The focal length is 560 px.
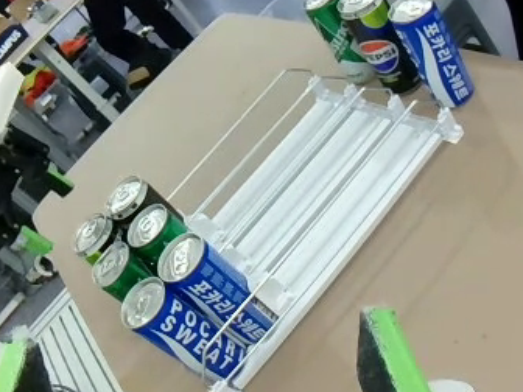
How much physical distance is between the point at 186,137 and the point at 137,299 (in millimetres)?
470

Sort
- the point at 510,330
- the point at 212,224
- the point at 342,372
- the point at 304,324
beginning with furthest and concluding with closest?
the point at 212,224
the point at 304,324
the point at 342,372
the point at 510,330

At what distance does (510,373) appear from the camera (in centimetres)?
41.4

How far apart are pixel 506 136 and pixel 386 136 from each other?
147 mm

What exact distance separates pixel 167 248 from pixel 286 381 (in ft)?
0.57

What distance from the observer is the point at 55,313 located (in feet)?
3.60

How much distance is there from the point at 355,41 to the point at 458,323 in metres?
0.35

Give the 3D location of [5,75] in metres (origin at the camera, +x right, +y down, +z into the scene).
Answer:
(-0.244, -0.114, 0.492)

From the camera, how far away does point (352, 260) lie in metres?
0.58

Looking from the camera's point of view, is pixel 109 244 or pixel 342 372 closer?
pixel 342 372

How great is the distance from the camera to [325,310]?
561 millimetres

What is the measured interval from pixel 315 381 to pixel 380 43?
0.38 meters

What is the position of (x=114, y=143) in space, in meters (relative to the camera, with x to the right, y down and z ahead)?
(-0.286, -0.101, 1.074)

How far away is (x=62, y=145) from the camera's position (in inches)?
113.79

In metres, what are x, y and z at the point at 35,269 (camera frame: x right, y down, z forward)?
(-1.199, 0.398, 2.822)

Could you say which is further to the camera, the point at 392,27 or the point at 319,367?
the point at 392,27

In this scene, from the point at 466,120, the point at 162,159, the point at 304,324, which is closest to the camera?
the point at 304,324

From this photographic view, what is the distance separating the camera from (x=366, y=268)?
566mm

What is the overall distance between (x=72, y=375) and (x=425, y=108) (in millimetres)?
745

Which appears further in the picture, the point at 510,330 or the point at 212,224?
the point at 212,224

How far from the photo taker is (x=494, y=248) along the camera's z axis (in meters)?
0.49

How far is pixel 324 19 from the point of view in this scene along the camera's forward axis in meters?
0.69

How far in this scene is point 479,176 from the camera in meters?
0.55
